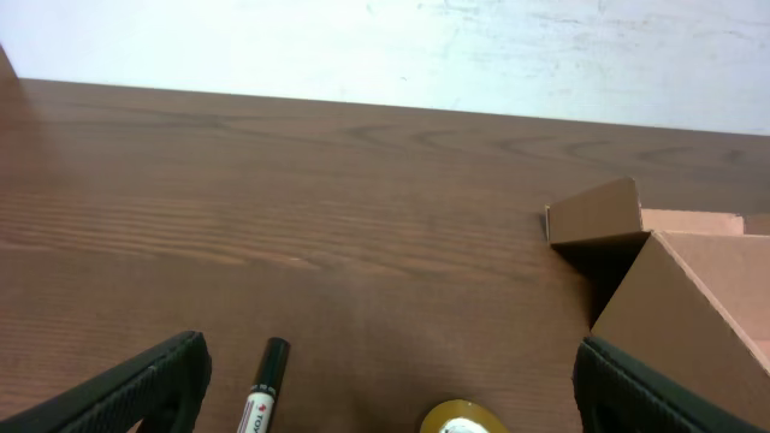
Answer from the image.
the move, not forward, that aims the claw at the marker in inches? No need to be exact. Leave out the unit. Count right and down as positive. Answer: (-3, 5)
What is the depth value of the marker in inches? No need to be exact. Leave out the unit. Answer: 9
